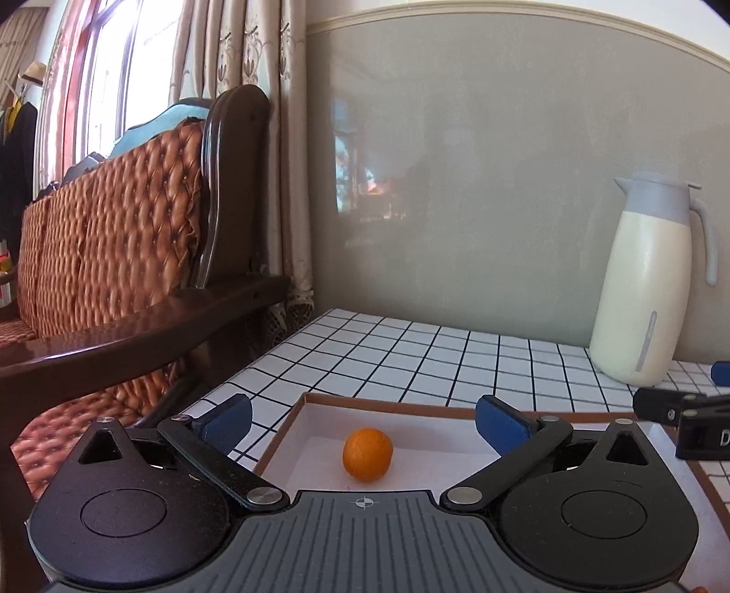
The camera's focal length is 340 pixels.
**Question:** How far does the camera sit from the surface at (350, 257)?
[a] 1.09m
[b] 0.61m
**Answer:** b

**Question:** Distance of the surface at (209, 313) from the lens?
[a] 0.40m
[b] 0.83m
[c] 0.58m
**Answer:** a

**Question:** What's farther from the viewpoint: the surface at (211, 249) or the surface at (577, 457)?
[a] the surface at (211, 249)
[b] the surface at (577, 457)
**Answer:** a

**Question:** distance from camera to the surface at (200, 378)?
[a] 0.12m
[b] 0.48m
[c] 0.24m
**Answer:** b

